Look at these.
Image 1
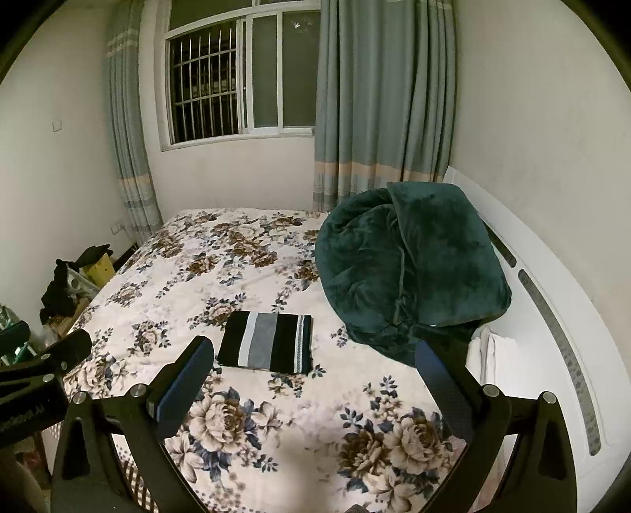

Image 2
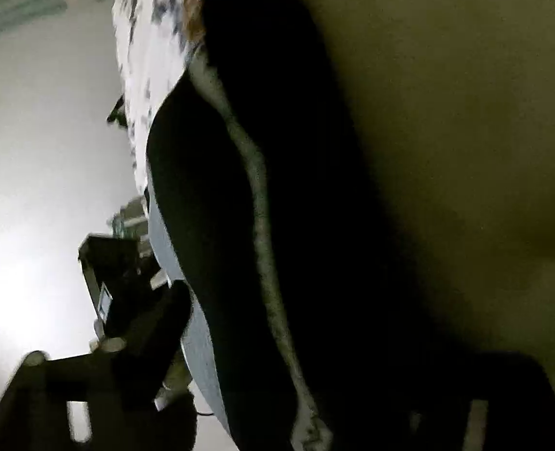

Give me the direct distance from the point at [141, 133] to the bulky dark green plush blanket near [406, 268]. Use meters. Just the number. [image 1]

2.301

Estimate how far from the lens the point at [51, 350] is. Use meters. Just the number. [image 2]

1.677

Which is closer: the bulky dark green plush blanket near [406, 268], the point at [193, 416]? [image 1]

point at [193, 416]

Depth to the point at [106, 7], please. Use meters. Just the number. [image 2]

1.493

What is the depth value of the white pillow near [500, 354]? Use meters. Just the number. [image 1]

0.528

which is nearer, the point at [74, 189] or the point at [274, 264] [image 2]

point at [274, 264]

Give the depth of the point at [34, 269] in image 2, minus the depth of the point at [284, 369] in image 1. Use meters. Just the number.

0.863

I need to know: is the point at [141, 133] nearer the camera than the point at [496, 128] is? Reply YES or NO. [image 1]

NO

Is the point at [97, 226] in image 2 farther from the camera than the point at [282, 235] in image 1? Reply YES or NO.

YES

